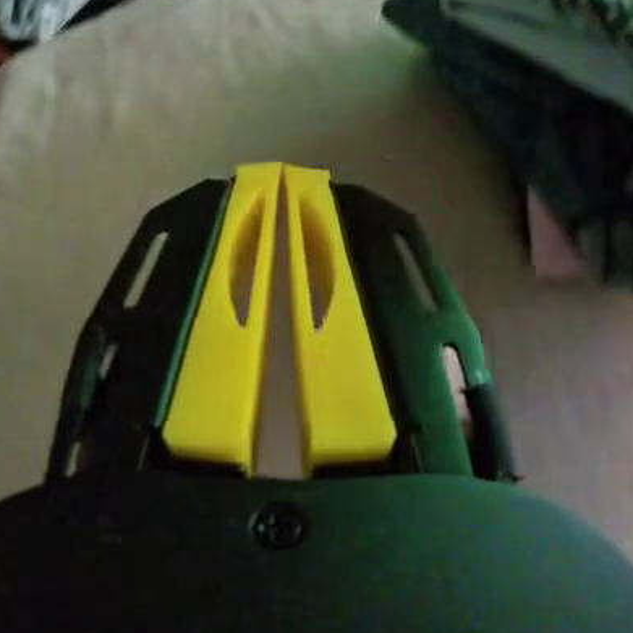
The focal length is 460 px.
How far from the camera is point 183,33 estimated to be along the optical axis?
344 mm

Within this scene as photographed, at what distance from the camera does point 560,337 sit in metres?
0.335

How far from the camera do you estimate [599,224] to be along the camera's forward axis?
0.268 meters

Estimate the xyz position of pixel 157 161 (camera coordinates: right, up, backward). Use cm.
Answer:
(-12.2, 11.4, -31.8)

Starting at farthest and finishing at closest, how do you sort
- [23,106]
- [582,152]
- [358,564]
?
[23,106] > [582,152] > [358,564]

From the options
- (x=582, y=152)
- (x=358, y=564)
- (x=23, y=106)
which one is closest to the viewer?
(x=358, y=564)

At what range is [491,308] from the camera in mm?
331

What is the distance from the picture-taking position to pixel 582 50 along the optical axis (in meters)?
0.195

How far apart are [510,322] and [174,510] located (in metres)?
0.320

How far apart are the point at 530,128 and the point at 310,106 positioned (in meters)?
0.177

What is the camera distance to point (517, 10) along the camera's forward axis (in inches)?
8.15

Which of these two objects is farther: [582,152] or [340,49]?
[340,49]

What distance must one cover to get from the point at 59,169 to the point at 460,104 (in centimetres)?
34.8

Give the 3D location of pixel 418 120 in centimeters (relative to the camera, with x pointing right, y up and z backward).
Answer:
(8.9, 16.1, -35.4)

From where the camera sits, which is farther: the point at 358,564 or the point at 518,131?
the point at 518,131

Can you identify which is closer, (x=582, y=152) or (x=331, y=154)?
(x=582, y=152)

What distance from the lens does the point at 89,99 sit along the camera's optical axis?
32.0cm

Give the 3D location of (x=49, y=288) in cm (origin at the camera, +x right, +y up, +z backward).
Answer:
(-18.6, 1.0, -28.9)

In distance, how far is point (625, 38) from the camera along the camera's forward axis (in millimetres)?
171

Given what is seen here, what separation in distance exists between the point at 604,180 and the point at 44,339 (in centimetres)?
39.1

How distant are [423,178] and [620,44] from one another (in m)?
0.186

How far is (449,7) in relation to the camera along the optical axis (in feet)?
0.776

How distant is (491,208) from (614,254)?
11.0 cm
